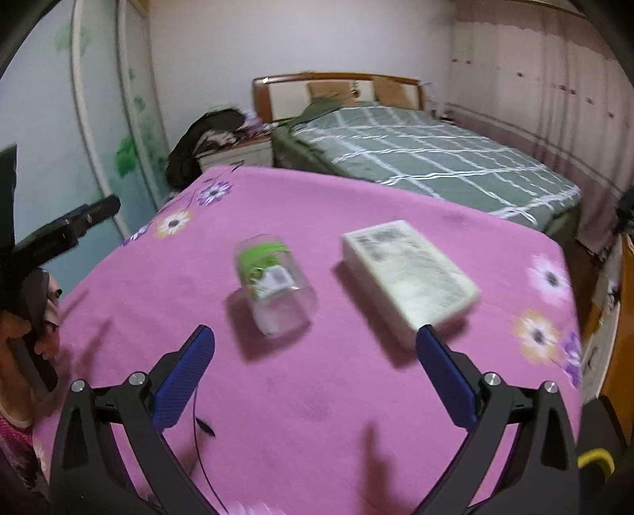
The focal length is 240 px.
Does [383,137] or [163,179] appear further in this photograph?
[163,179]

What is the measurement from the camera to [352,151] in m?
1.121

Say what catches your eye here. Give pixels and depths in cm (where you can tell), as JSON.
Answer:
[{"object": "pale flat box", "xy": [408, 273], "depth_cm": 19.1}, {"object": "desk", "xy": [357, 396], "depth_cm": 14.8}, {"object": "bed", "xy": [428, 155], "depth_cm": 110.5}, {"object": "clear plastic jar", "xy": [274, 283]}]

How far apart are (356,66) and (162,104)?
1.943 m

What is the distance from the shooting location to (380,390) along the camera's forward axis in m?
0.149

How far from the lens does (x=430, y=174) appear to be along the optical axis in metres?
0.875

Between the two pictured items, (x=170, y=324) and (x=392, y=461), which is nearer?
(x=392, y=461)

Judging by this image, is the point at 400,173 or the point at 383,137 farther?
the point at 383,137

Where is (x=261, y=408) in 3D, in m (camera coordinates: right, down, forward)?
(-0.036, 0.104, 0.144)

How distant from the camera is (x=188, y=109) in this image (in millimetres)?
1664

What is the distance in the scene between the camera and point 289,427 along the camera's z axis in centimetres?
13.3

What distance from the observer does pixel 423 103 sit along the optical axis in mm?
2326

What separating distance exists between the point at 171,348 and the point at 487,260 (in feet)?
1.099

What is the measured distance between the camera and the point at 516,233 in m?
0.242

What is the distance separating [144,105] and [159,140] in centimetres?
41.7

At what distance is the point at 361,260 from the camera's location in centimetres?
20.9

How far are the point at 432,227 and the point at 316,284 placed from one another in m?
0.160

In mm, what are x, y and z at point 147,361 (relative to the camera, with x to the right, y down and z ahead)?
(-150, 92, 168)
